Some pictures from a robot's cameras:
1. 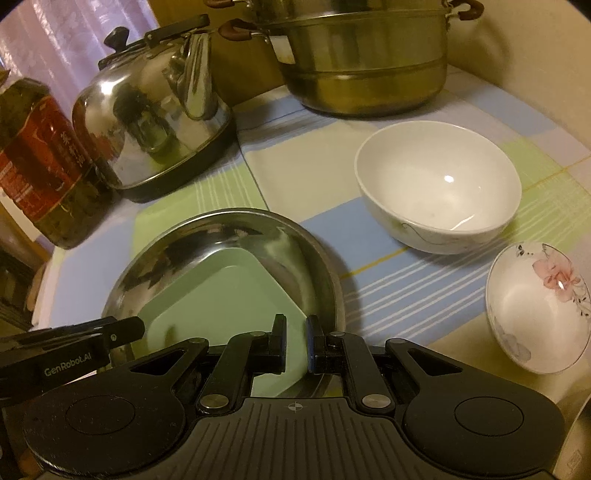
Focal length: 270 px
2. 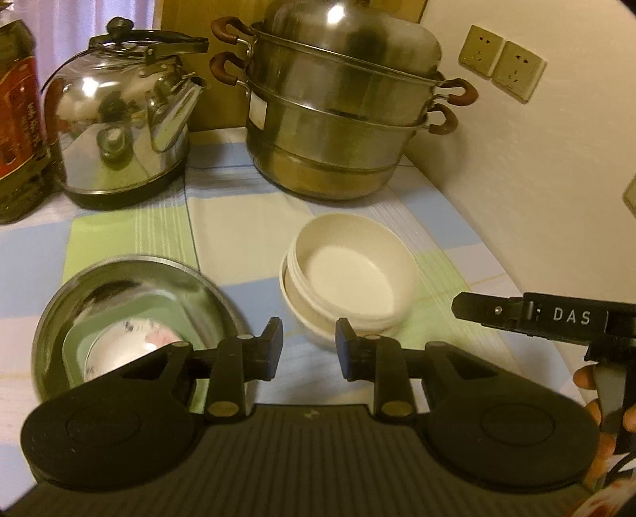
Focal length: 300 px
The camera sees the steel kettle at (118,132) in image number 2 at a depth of 283 mm.
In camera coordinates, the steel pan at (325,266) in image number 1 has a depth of 189 mm.
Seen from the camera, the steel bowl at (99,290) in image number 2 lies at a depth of 243 mm.
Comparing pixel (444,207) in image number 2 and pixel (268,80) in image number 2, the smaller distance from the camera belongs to pixel (268,80) in image number 2.
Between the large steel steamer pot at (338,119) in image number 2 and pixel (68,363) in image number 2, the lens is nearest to pixel (68,363) in image number 2.
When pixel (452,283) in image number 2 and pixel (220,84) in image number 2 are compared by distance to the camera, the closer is pixel (452,283) in image number 2.
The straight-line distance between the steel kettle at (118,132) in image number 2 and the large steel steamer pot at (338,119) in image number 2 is 269 mm.
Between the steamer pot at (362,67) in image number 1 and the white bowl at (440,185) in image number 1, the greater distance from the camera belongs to the steamer pot.
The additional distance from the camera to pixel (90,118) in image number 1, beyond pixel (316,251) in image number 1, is 52 mm.
